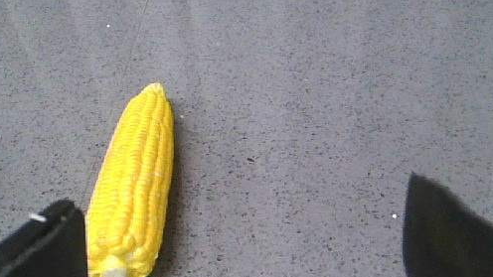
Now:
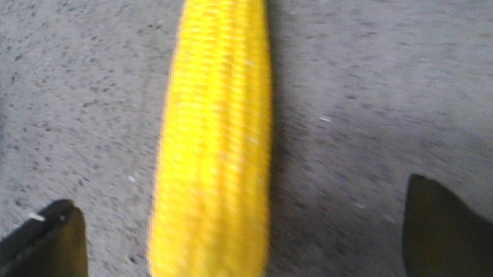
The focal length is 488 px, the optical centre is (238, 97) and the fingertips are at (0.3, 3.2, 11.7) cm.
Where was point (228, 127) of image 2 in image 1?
[140, 163]
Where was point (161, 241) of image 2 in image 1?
[89, 225]
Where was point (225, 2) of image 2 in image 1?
[145, 108]
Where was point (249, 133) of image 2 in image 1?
[154, 169]
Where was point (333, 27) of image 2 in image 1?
[220, 136]
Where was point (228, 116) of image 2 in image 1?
[140, 158]
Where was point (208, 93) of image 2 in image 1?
[129, 148]
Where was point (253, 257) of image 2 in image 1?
[151, 235]
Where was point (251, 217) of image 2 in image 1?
[151, 210]
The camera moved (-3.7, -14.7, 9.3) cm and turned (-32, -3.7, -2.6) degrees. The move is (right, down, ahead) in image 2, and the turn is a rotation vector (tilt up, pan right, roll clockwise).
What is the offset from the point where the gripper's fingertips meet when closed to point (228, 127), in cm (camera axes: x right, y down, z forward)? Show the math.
In image 1: (140, 163)
Lens distortion: small
Without the rotation = (140, 163) rotated by (32, 3.7, 2.6) degrees = (170, -127)
Shift in y = -127 - 127 = -254 px
Pixels from centre = -127 - 97 = -224 px
Depth = (focal length · move down - pixels from centre · move ahead) / shift = (488 · (-14.7) - (-224) · 9.3) / (-254) = (-7173.6 - (-2083.2)) / (-254) = -5090.4 / (-254) = 20.0 cm
Right of the camera = (x - centre x) · depth / focal length = (228 - 238) · 20.0 / 488 = -0.4 cm
Down from the camera = (y - centre y) · depth / focal length = (127 - 97) · 20.0 / 488 = 1.2 cm
From the fingertips = (right, down, depth) - fingertips = (-0.4, 1.2, 20.0) - (0.3, 3.2, 11.7) = (-0.7, -2.0, 8.3) cm
Between the fingers? no
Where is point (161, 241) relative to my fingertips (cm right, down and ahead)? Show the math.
In image 1: (89, 225)
Lens distortion: small
Without the rotation = (89, 225) rotated by (32, 3.7, 2.6) degrees = (122, -61)
Shift in y = -61 - 241 = -302 px
Pixels from centre = -61 - 97 = -158 px
Depth = (focal length · move down - pixels from centre · move ahead) / shift = (488 · (-14.7) - (-158) · 9.3) / (-302) = (-7173.6 - (-1469.4)) / (-302) = -5704.2 / (-302) = 18.9 cm
Right of the camera = (x - centre x) · depth / focal length = (161 - 238) · 18.9 / 488 = -3.0 cm
Down from the camera = (y - centre y) · depth / focal length = (241 - 97) · 18.9 / 488 = 5.6 cm
From the fingertips = (right, down, depth) - fingertips = (-3.0, 5.6, 18.9) - (0.3, 3.2, 11.7) = (-3.3, 2.4, 7.2) cm
Between the fingers? no
